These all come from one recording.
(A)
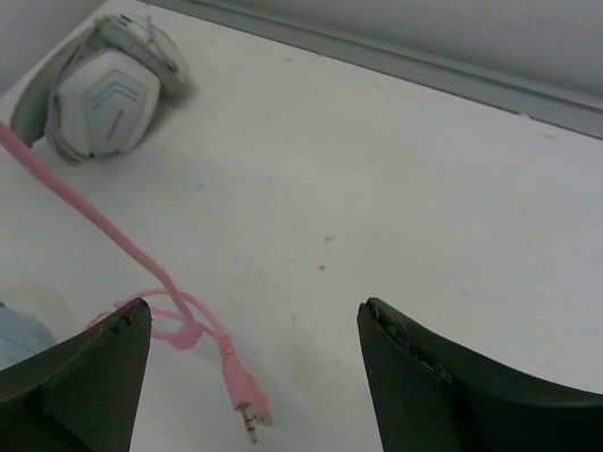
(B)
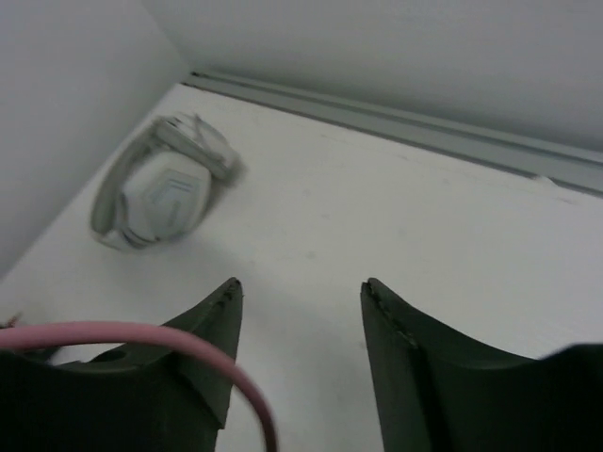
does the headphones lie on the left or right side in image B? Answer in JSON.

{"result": "left"}

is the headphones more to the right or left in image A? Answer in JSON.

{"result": "left"}

